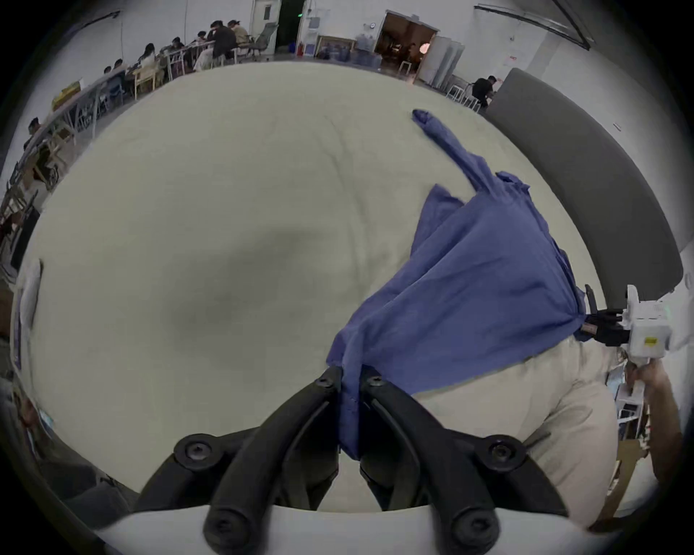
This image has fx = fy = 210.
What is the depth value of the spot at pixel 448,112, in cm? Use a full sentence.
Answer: In this image, the depth of the spot at pixel 448,112 is roughly 60.3 centimeters.
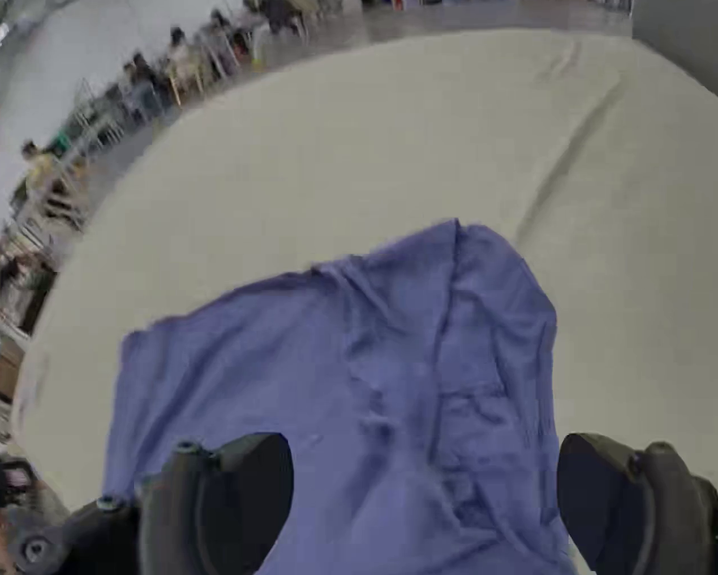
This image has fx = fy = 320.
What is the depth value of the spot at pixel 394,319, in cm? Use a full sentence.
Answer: In this image, the depth of the spot at pixel 394,319 is roughly 31.4 centimeters.
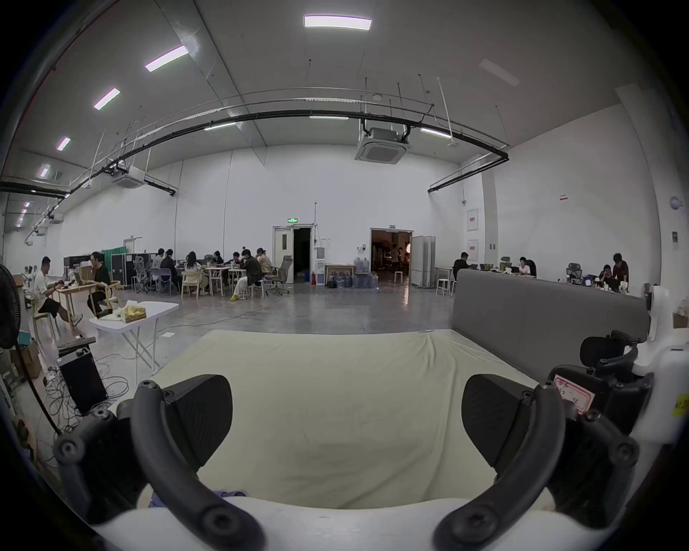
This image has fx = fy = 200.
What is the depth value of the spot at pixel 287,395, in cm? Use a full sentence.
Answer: In this image, the depth of the spot at pixel 287,395 is roughly 75.9 centimeters.
